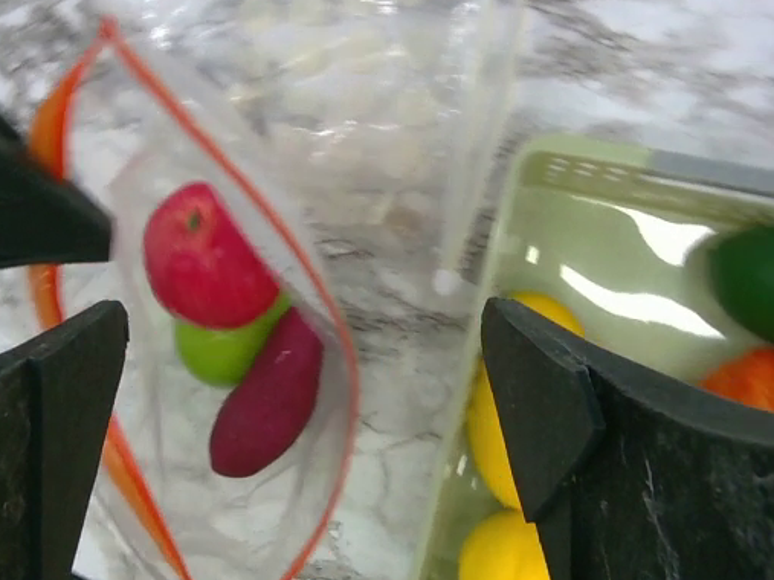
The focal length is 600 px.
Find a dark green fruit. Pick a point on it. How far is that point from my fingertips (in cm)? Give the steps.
Where the fingertips would meet: pixel (303, 310), depth ≈ 14.9 cm
Dark green fruit: pixel (761, 267), depth ≈ 30.2 cm
Forward = object depth − fingertip depth = 30.2 − 14.9 = 15.3 cm
Right of the fingertips ≈ 22.5 cm
Down from the fingertips ≈ -0.2 cm
Distance = √(forward² + right² + down²) = √(15.3² + 22.5² + (-0.2)²) = 27.2 cm
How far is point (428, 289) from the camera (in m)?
0.402
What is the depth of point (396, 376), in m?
0.404
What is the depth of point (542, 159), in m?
0.320
